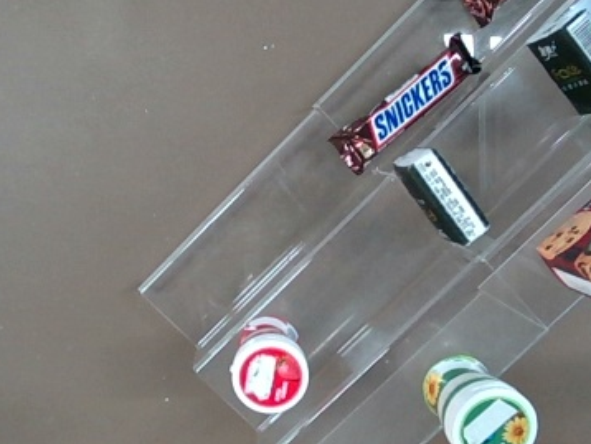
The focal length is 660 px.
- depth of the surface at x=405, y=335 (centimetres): 59.7
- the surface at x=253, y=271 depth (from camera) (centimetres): 60.3
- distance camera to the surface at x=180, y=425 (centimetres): 60.9
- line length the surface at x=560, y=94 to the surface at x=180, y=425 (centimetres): 45.6
